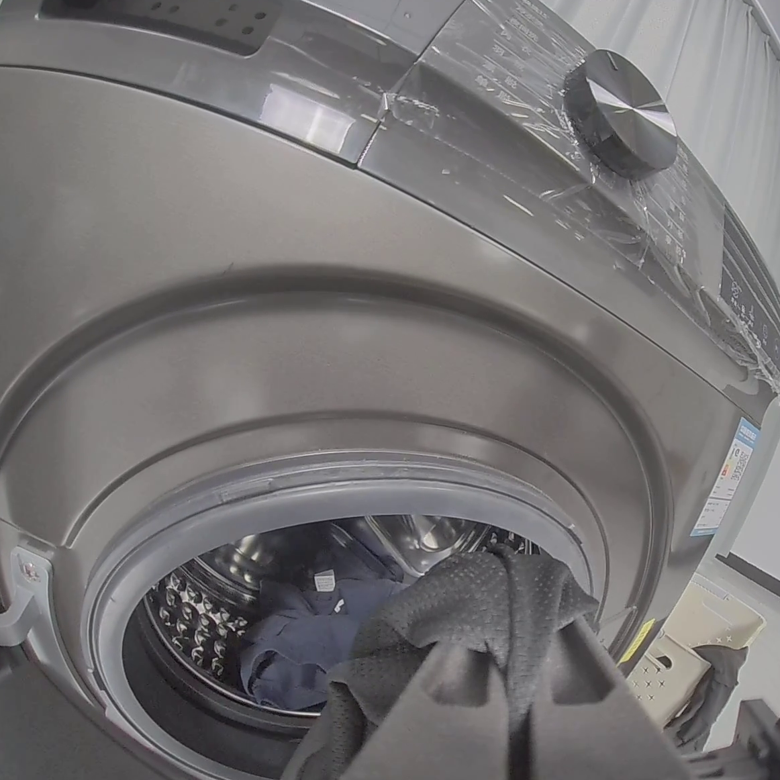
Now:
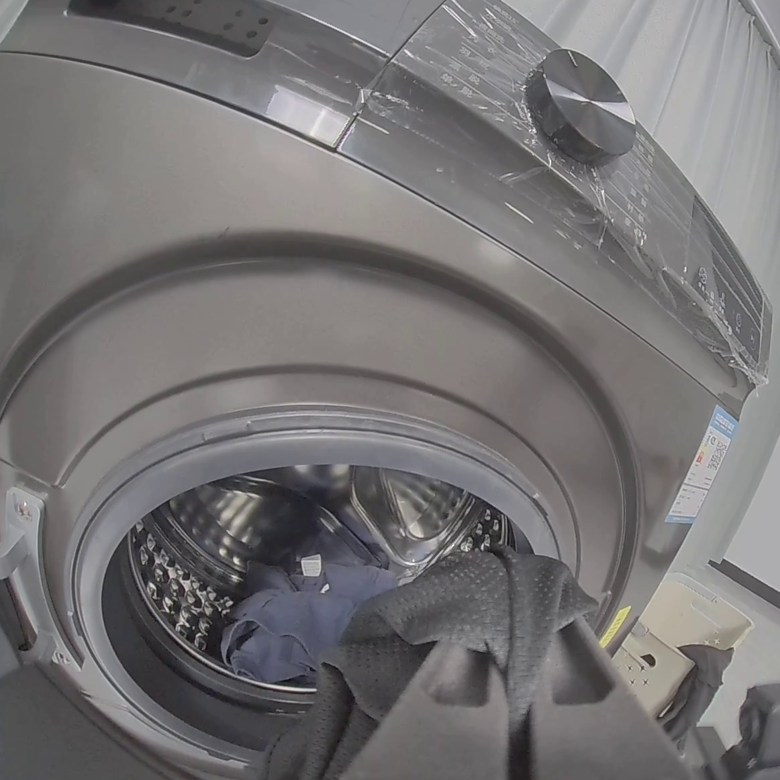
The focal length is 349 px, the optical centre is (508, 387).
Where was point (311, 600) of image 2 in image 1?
[331, 624]
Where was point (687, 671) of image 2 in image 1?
[703, 672]
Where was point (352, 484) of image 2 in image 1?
hidden
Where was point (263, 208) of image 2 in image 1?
[272, 237]
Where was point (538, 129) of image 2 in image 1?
[579, 140]
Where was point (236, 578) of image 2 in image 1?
[249, 597]
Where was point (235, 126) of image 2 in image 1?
[235, 139]
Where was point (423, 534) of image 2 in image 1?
[437, 545]
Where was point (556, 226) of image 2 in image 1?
[597, 247]
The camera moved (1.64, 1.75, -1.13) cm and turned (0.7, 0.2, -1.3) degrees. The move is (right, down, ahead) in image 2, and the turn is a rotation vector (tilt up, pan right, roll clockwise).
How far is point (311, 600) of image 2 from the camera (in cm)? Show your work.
Match in image 1: (331, 624)
Lens distortion: too large to triangulate
Depth by eye ~ 28.0 cm
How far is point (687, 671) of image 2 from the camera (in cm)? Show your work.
Match in image 1: (703, 672)
Lens distortion: too large to triangulate
Depth by eye ~ 43.1 cm
